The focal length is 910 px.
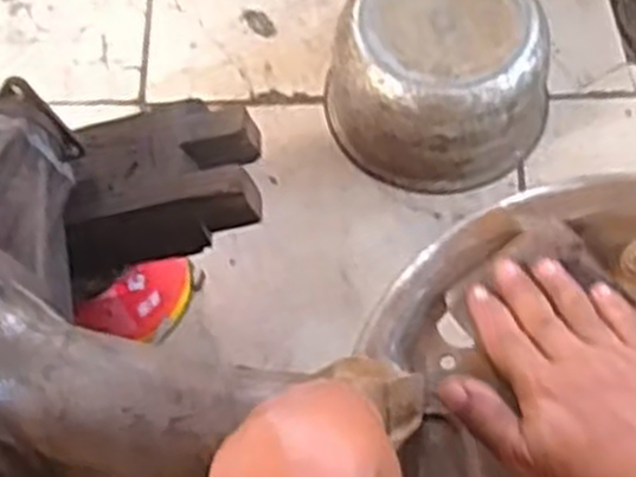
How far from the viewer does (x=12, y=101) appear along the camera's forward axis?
70.0 centimetres

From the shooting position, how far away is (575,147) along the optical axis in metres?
0.97

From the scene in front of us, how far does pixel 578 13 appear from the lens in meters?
1.04

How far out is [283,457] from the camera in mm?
337

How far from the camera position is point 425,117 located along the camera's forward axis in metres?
0.87

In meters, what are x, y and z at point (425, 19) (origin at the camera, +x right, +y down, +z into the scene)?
(0.103, -0.205, 0.901)

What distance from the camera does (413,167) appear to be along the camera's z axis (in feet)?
3.03

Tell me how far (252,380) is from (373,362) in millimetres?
74

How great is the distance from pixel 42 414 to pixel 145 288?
0.36 metres

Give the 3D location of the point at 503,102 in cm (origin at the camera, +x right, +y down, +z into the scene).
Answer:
(17.5, -12.5, 87.3)

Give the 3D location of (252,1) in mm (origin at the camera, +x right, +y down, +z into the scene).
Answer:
(-72, -262, 1077)

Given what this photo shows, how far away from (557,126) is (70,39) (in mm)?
545

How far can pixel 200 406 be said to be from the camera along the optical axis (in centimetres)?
49.8

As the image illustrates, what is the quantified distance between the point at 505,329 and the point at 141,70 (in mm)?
679

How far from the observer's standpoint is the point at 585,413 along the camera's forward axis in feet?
1.35

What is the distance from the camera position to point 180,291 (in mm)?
889

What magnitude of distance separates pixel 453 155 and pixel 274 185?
0.617 feet

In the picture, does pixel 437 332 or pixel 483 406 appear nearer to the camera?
pixel 483 406

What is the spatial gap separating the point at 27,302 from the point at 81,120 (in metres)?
0.54
